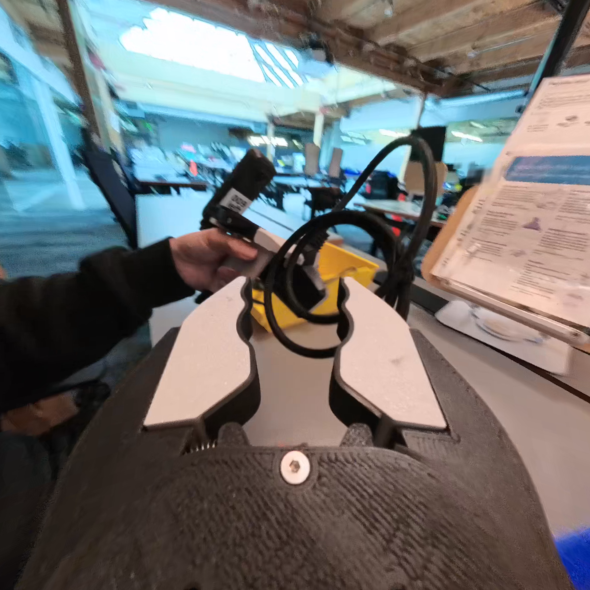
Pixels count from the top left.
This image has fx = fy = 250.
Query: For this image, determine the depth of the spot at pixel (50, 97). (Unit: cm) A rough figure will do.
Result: about 482 centimetres
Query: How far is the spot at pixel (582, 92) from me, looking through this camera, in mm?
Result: about 448 millimetres
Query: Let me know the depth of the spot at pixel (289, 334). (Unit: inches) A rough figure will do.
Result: about 19 inches
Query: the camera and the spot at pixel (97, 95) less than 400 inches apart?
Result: yes
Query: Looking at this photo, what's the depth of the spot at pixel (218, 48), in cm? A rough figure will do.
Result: about 452 centimetres
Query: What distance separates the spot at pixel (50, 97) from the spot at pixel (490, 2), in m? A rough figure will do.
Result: about 7.89 metres
